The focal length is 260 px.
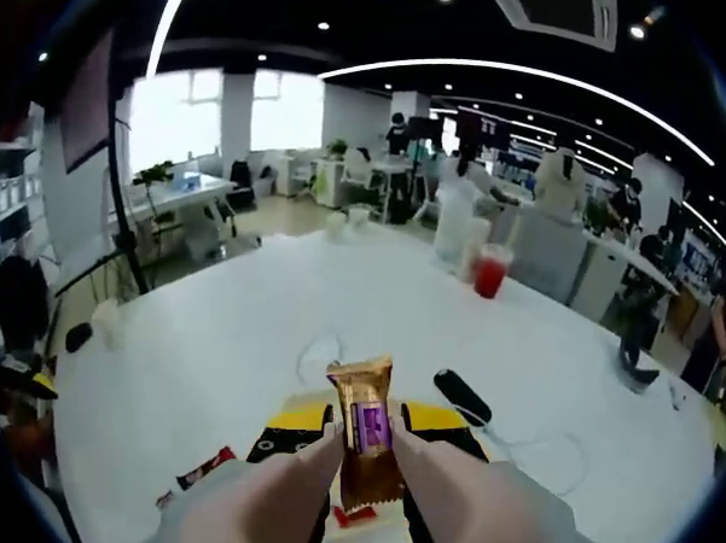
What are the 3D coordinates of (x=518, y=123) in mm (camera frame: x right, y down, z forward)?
(3842, -3775, 4725)

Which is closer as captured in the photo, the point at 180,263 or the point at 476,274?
the point at 476,274

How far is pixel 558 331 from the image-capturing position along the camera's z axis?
49.9 centimetres

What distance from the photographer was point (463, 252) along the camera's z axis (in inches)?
26.38

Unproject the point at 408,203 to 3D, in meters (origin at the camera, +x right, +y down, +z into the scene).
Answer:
(0.690, -1.039, 3.742)

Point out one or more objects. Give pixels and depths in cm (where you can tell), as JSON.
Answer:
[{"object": "purple label", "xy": [366, 435], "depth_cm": 9.8}, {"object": "red drink cup", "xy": [491, 276], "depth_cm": 58.8}, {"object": "red packet", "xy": [207, 466]}, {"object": "thin cable", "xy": [319, 346]}]

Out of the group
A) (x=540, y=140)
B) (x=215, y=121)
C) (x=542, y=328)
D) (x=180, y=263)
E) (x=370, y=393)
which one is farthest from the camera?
(x=540, y=140)

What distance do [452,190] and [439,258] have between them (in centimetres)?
20.7

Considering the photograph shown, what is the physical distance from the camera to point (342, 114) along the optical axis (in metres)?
5.144

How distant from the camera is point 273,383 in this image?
1.160 ft

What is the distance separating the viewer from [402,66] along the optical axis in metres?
3.934

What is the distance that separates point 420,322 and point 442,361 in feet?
0.357

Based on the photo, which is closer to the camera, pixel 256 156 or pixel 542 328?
pixel 542 328

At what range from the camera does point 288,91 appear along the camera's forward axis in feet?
13.548

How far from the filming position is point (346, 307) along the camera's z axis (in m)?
0.543

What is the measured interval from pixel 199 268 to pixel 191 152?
278.0 centimetres

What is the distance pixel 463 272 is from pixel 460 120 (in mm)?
2251

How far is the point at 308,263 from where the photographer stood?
2.298ft
